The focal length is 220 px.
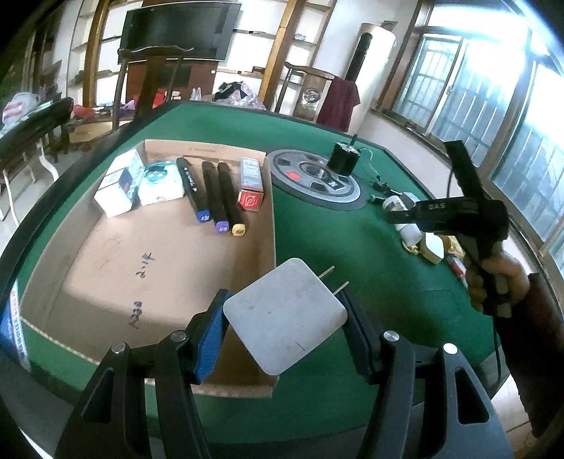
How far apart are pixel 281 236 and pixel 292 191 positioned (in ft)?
0.327

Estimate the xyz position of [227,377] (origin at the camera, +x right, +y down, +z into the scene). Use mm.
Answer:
(-38, 94, 124)

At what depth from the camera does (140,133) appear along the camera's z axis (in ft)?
1.144

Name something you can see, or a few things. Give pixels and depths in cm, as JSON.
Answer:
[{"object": "flat white plug charger", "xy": [282, 321], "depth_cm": 9.3}, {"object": "red-ended carton", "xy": [251, 184], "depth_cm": 24.8}, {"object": "open cardboard box", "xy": [159, 268], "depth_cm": 16.4}]

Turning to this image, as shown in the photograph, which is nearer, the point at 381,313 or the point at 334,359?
the point at 334,359

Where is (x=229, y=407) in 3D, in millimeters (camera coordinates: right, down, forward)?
(-36, 114, 112)

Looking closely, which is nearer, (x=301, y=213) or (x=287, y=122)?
(x=301, y=213)

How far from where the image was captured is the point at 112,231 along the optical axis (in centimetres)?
17.3

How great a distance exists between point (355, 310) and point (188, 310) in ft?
0.403

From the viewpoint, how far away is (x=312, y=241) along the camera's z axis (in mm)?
253

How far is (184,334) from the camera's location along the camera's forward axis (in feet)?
0.241

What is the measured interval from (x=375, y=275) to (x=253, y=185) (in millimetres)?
180

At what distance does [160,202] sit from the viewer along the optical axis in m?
0.219

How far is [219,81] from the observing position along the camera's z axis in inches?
66.31

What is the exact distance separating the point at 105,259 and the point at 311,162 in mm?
388

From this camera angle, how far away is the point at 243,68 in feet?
5.306

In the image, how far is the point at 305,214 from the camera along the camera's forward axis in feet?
0.944

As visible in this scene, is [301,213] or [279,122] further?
[279,122]
